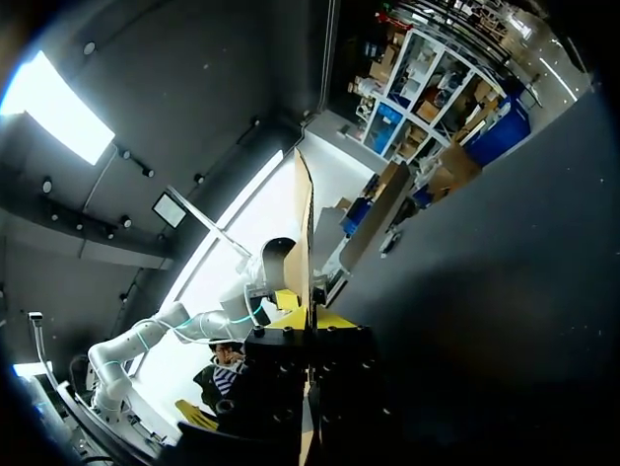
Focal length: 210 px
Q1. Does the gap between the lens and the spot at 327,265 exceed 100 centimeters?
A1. Yes.

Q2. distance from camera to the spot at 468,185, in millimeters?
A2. The spot at 468,185 sits about 293 millimeters away.

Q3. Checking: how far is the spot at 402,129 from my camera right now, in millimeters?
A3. 2614 millimeters from the camera.

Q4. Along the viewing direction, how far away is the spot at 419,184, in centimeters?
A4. Roughly 266.5 centimeters.

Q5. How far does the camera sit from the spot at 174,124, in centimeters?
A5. 200.4 centimeters.

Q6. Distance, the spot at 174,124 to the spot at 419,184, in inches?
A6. I'd say 136.8 inches.

